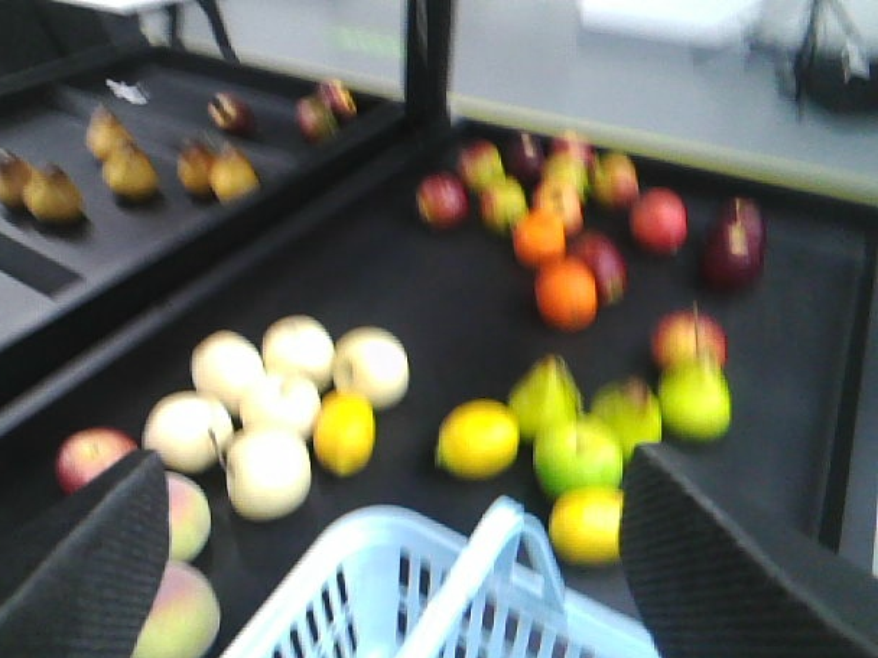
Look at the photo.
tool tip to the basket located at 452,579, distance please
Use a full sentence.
The distance separating the basket located at 452,579 from the fingertips is 253 mm.
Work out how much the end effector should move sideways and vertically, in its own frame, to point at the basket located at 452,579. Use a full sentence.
It's 29 mm to the right and 177 mm down in the gripper's frame.
